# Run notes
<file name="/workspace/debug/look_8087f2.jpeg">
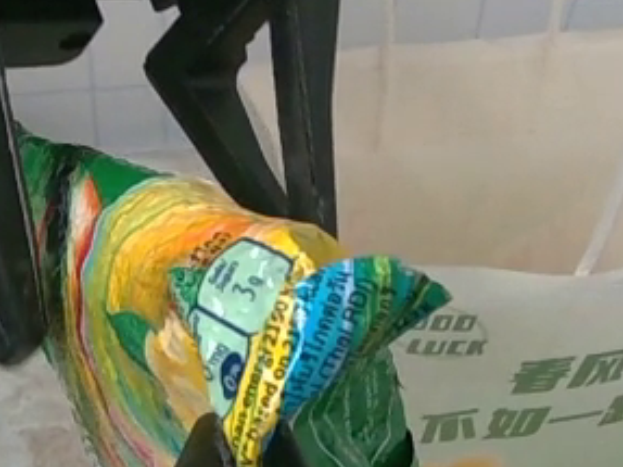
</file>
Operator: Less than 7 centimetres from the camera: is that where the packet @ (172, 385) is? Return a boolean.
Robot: false
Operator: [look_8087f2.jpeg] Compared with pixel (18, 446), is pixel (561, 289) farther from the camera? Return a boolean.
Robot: false
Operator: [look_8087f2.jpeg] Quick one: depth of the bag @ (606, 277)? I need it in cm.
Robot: Its depth is about 26.5 centimetres.
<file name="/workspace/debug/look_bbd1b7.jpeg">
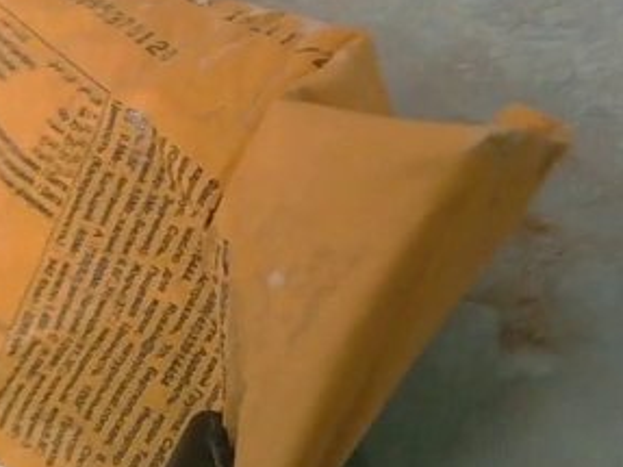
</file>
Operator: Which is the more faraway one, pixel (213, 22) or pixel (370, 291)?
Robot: That's pixel (213, 22).
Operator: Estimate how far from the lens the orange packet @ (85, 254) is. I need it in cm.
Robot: Approximately 11.6 centimetres.
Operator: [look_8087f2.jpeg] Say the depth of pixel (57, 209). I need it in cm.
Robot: The camera is 13.7 centimetres from pixel (57, 209).
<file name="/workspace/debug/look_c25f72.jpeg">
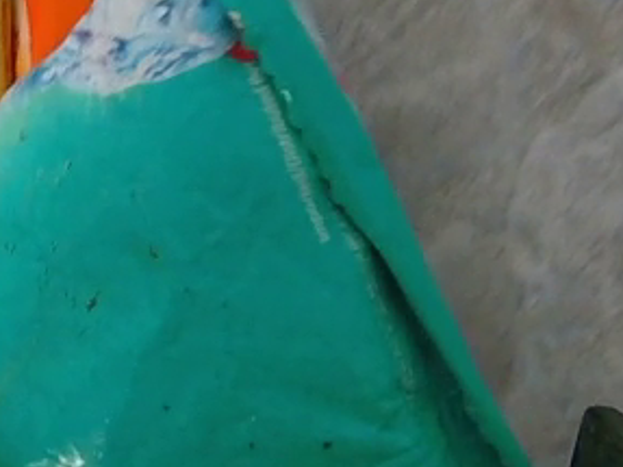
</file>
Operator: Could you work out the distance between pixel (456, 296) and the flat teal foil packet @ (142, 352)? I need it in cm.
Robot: Around 4.6 centimetres, point to point.
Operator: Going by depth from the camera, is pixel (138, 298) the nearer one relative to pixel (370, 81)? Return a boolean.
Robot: true
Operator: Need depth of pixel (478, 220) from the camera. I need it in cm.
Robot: I'd say 11.4 centimetres.
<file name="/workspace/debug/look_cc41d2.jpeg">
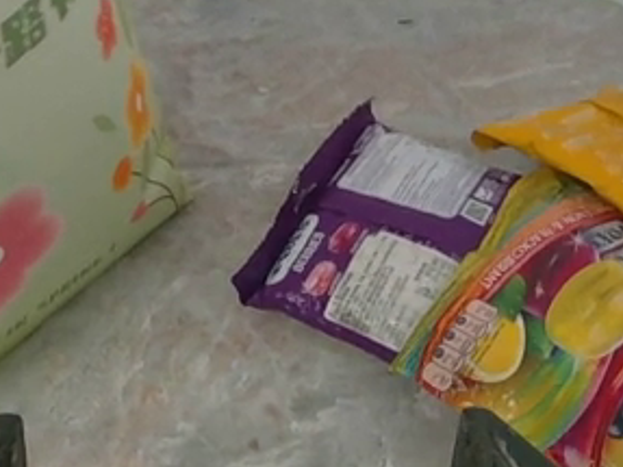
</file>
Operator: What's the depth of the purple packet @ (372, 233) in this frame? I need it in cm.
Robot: Its depth is about 40.0 centimetres.
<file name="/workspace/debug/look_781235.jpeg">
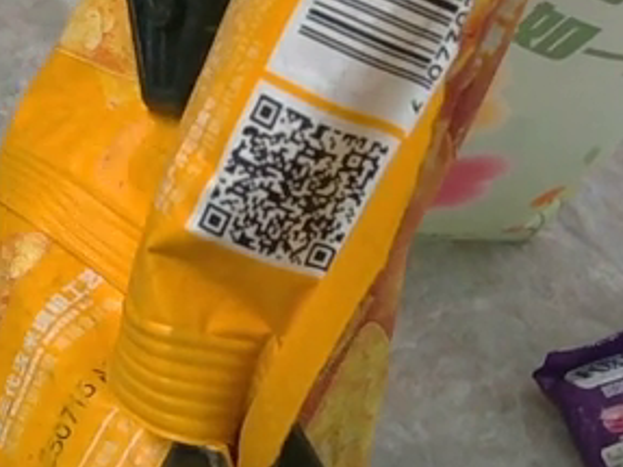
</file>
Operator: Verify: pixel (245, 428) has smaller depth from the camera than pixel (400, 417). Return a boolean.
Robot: true
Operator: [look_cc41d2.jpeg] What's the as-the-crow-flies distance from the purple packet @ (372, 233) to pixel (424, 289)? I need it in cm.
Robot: About 3.8 centimetres, straight-line.
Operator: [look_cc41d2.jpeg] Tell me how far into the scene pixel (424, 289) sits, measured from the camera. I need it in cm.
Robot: Estimated at 38.0 centimetres.
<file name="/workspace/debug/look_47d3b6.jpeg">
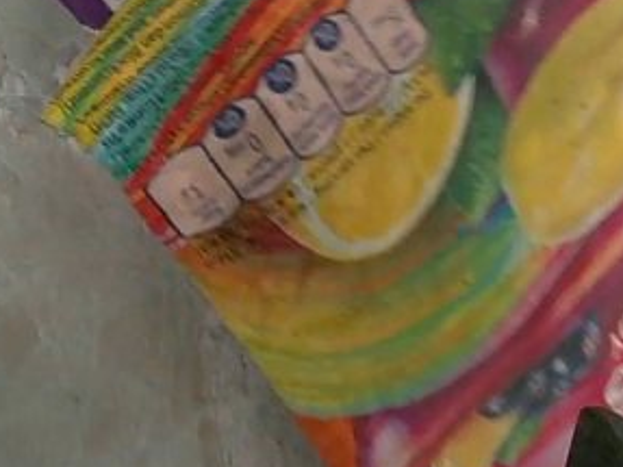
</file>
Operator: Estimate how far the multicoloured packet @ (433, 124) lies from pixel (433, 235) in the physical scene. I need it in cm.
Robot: Roughly 1.5 centimetres.
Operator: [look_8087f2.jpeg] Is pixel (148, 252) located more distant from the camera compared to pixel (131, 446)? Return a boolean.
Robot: false
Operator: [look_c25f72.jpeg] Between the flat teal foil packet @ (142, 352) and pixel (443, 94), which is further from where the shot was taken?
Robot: The farther one is pixel (443, 94).
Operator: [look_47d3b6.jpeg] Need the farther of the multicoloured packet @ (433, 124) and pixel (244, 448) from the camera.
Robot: It would be pixel (244, 448).
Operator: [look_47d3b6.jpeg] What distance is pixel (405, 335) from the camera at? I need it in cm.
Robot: 12.0 centimetres.
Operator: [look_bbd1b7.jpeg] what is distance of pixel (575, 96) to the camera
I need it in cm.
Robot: Roughly 11.5 centimetres from the viewpoint.
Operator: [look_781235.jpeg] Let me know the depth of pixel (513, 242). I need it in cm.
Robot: 46.0 centimetres, roughly.
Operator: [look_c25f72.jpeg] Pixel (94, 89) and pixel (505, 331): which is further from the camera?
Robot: I'd go with pixel (505, 331).
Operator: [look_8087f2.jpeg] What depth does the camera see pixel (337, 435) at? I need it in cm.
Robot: Pixel (337, 435) sits about 10.2 centimetres away.
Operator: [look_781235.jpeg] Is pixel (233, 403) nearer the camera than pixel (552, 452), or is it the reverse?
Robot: Pixel (233, 403) is closer to the camera.
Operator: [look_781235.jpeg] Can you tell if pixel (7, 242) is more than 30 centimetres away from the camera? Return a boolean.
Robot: false
